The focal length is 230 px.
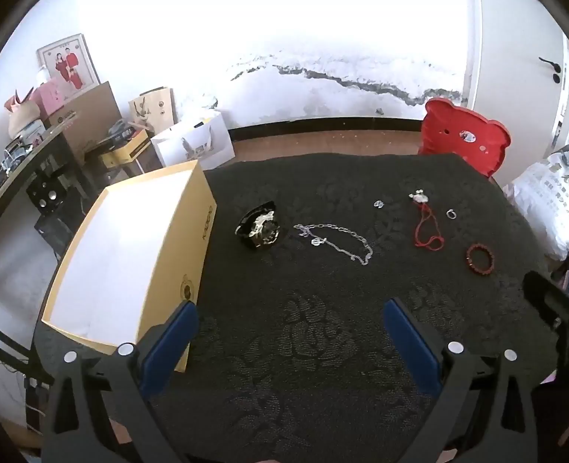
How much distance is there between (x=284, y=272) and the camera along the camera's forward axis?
31.8cm

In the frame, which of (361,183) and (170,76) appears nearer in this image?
(361,183)

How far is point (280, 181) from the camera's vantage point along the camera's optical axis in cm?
45.6

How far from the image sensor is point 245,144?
5.112 feet

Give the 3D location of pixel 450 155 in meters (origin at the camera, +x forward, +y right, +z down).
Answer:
(0.477, 0.449, -0.208)

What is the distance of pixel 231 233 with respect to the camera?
1.243 ft

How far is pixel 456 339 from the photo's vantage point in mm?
209

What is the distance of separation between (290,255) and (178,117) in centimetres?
165.0

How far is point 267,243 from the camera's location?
34.3 centimetres

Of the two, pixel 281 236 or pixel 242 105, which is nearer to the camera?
pixel 281 236

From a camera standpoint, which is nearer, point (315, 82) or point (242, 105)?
point (315, 82)

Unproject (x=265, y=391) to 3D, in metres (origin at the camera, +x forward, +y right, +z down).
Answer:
(0.213, -0.022, 0.181)

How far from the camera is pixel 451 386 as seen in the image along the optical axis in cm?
4.2

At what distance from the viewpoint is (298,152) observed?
1.40 meters

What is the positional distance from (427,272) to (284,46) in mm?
1505

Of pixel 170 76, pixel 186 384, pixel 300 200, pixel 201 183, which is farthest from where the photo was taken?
pixel 170 76

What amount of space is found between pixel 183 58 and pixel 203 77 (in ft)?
0.73

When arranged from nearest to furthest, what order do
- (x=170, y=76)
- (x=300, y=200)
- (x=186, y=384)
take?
(x=186, y=384), (x=300, y=200), (x=170, y=76)

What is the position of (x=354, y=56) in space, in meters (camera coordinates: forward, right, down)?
(1.131, 0.455, -1.160)

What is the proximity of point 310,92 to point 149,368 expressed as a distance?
165.0 cm

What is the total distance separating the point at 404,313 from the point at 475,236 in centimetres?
36.1

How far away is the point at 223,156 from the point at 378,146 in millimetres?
1020

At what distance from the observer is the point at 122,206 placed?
1.340ft
